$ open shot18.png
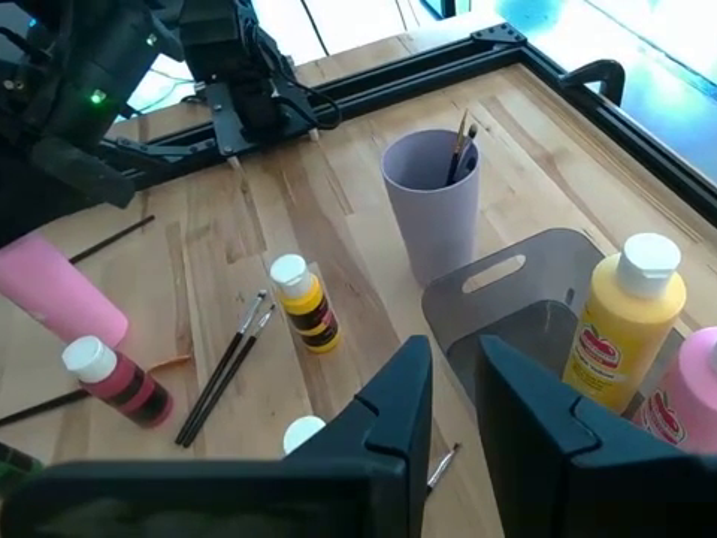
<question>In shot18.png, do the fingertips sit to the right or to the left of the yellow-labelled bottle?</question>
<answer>Left.</answer>
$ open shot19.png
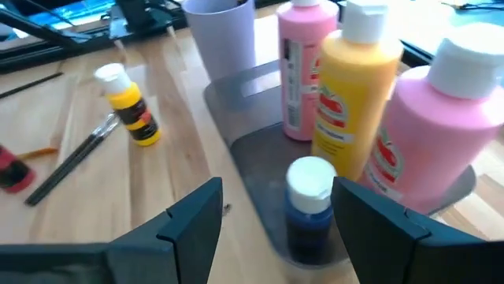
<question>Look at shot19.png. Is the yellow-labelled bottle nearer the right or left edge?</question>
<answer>Left.</answer>
